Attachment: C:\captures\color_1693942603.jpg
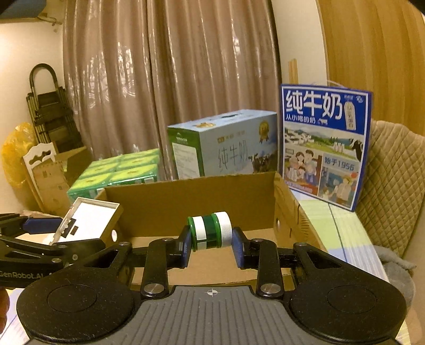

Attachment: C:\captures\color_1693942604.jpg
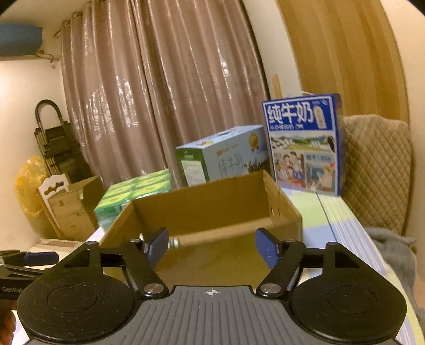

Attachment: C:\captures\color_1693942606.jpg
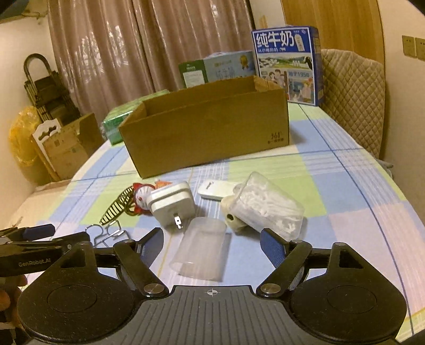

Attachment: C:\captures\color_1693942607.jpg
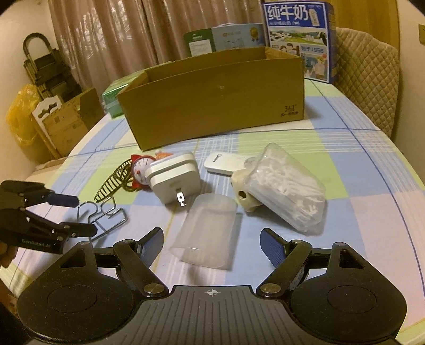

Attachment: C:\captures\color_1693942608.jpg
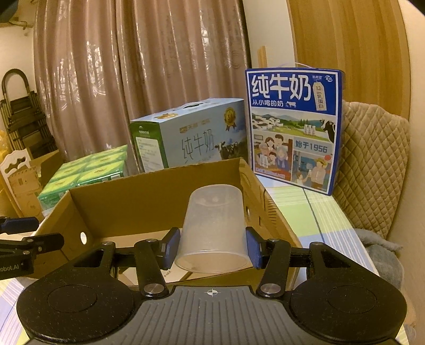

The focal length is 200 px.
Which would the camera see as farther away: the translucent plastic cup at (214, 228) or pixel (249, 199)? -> pixel (249, 199)
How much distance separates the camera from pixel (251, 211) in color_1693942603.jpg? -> 377 mm
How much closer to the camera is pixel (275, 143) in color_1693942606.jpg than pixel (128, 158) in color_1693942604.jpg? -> 1287 mm
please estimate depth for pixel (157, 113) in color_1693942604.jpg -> 1396 mm
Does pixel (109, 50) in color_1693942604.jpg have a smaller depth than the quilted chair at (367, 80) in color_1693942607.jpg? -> no
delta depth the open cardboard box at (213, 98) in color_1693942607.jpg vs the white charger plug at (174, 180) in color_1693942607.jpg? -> 96 mm
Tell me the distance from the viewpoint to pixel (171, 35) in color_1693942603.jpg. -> 1080 mm
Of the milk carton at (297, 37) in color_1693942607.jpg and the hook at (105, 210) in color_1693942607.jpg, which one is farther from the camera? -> the milk carton
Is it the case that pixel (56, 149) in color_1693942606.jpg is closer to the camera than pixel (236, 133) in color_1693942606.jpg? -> no
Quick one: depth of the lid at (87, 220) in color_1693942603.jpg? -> 192 mm
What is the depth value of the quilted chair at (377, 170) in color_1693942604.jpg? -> 523 mm
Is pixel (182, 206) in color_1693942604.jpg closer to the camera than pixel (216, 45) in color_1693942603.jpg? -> yes
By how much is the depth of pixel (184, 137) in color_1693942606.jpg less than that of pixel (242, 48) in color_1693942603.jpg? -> 686 mm
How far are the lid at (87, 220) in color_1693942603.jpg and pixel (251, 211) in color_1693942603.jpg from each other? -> 285 mm
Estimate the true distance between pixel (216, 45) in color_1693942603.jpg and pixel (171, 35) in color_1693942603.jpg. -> 324 mm
